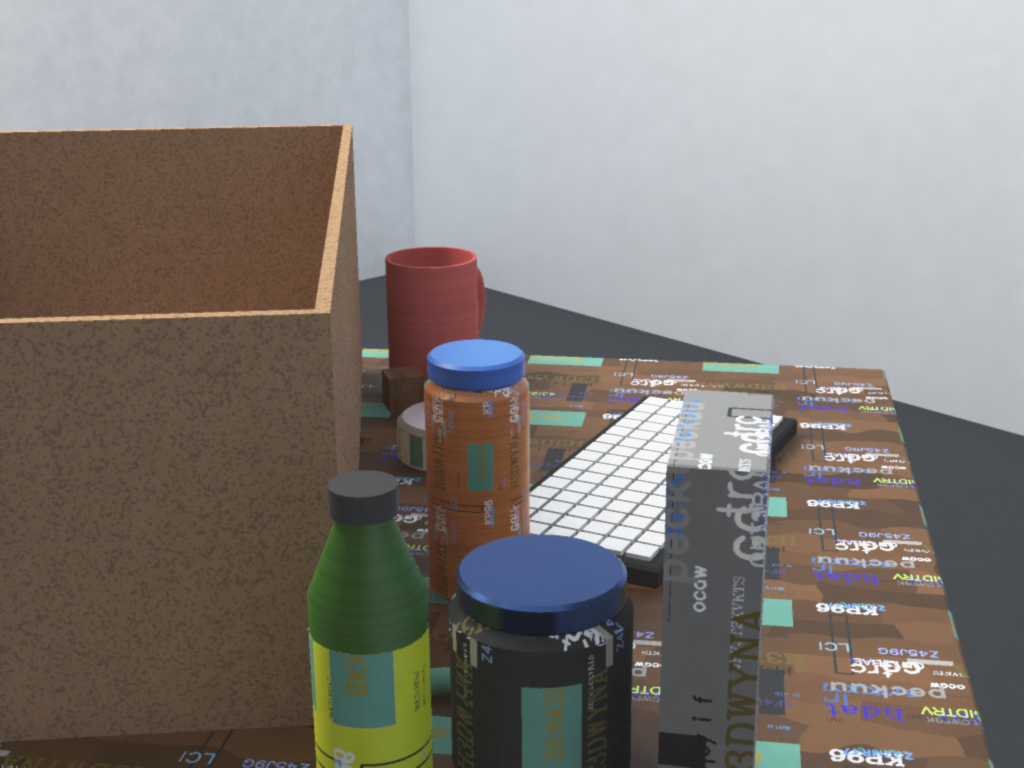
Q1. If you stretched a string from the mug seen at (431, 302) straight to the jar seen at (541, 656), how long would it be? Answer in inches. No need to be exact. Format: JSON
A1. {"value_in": 24}

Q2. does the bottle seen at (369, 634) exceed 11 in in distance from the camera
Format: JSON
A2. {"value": true}

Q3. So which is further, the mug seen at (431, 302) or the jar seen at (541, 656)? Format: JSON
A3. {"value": "mug"}

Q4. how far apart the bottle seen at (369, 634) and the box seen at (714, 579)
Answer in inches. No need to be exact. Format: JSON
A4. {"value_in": 6}

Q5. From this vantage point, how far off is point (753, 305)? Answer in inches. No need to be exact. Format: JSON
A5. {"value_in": 167}

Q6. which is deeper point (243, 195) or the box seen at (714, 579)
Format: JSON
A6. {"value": "point (243, 195)"}

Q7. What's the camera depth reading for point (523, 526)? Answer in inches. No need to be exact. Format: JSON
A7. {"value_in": 34}

